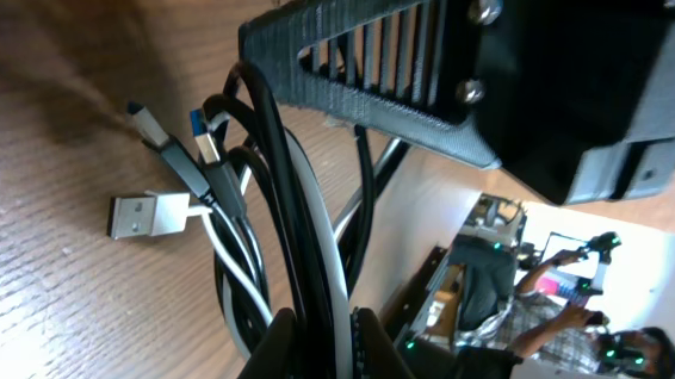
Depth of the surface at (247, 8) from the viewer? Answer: 17.5 centimetres.
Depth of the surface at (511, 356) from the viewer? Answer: 41.3 centimetres.
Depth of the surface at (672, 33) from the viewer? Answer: 7.8 centimetres.
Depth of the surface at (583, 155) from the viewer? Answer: 9.2 centimetres.
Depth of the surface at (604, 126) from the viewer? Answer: 9.1 centimetres.
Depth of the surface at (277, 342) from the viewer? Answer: 7.2 centimetres.
